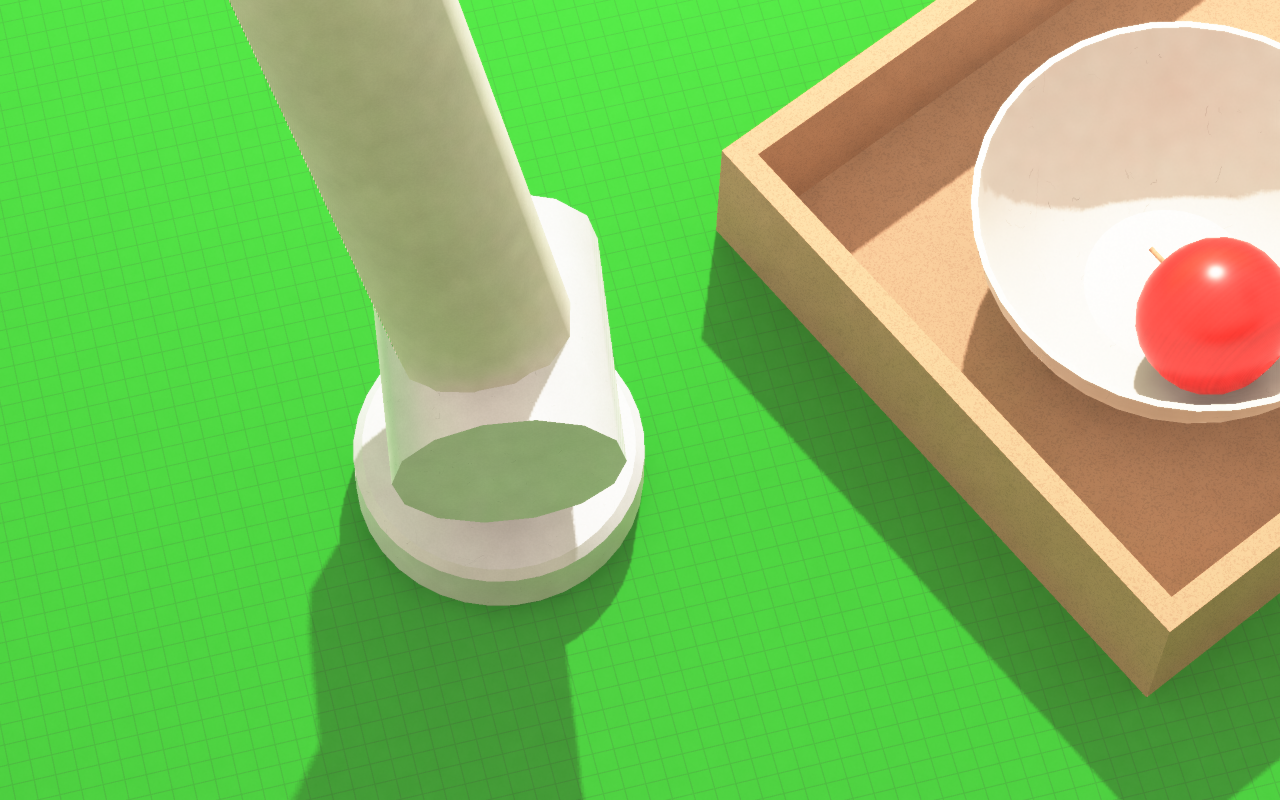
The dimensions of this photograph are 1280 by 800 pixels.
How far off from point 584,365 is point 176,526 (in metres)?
0.238

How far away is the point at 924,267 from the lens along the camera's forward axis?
1.855 meters

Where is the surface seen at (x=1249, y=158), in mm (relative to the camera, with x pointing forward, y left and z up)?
(1860, -284, 113)

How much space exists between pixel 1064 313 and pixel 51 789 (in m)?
0.508

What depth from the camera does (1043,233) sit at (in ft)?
6.060

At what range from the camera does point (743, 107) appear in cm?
189.5

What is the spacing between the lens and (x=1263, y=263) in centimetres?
178.1

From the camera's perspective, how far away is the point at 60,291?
184.5 cm

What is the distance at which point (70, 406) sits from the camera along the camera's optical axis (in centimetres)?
181.9

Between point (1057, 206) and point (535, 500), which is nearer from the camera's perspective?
point (535, 500)

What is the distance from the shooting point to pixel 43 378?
1825 millimetres

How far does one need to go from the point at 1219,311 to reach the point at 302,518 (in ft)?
1.378

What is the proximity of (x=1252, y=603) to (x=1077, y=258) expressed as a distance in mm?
190

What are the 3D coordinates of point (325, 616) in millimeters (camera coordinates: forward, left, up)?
(1776, 140, -96)

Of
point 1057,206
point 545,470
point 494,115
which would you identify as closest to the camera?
point 494,115

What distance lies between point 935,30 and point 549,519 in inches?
11.46

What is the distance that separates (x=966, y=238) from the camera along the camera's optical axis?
1.862m

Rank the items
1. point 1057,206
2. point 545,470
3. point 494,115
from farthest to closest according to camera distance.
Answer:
point 1057,206, point 545,470, point 494,115

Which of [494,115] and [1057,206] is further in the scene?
[1057,206]

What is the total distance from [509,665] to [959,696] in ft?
0.655

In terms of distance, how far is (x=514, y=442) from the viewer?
1.651 m

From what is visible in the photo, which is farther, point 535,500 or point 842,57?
point 842,57

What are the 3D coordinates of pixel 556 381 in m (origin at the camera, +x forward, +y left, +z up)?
(1.648, 0.034, 0.008)
